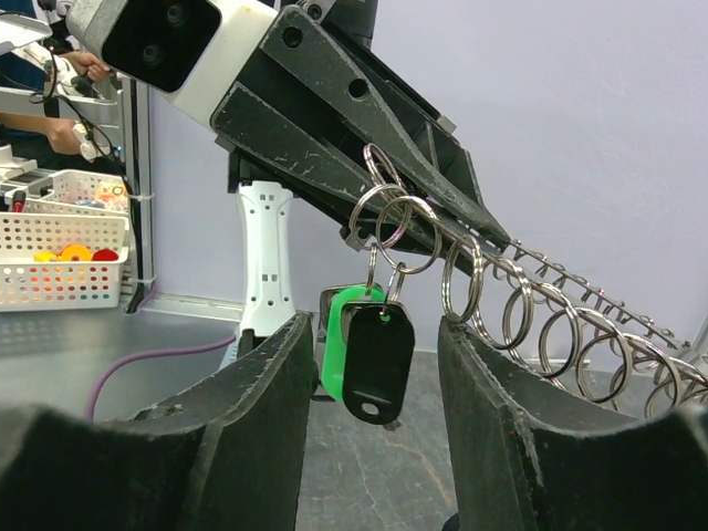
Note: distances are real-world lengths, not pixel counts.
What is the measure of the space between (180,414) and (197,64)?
0.547 feet

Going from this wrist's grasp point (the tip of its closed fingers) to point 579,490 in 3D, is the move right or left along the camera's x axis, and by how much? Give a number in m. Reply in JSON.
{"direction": "right", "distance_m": 0.016}

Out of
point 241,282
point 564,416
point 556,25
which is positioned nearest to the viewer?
point 564,416

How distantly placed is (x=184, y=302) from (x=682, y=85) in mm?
848

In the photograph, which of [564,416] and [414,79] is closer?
[564,416]

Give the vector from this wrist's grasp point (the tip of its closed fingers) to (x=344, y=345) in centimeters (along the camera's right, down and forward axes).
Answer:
(-1.0, 1.0, 1.2)

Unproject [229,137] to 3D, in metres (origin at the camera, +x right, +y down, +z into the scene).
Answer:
(-0.050, -0.051, 0.195)

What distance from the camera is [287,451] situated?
3.86 inches

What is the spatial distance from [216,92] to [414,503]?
1.546 feet

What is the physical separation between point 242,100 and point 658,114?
736 mm

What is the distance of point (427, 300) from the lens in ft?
2.728

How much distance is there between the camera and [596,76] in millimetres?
677

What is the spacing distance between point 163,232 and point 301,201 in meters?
0.230

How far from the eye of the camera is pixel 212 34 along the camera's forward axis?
19.5 cm

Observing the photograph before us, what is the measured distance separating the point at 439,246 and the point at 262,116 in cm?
8.8

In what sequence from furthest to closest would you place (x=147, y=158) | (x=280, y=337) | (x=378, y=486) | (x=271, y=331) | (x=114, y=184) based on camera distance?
(x=114, y=184) → (x=147, y=158) → (x=378, y=486) → (x=271, y=331) → (x=280, y=337)

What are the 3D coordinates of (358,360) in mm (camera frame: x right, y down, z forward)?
(2, 31, 155)

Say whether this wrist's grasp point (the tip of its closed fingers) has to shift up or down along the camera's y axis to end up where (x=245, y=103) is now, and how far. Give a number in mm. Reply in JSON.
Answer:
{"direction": "up", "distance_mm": 81}

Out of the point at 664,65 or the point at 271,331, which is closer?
the point at 271,331

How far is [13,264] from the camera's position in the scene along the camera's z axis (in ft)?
2.281

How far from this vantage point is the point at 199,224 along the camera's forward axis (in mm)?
777

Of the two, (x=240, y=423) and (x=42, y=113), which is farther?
(x=42, y=113)

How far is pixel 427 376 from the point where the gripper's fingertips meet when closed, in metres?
0.606

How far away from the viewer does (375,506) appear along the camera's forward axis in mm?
505

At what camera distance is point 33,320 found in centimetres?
71.7

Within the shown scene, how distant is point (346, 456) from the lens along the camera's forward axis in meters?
0.564

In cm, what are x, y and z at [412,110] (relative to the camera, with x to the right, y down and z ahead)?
(2.6, -6.9, 21.1)
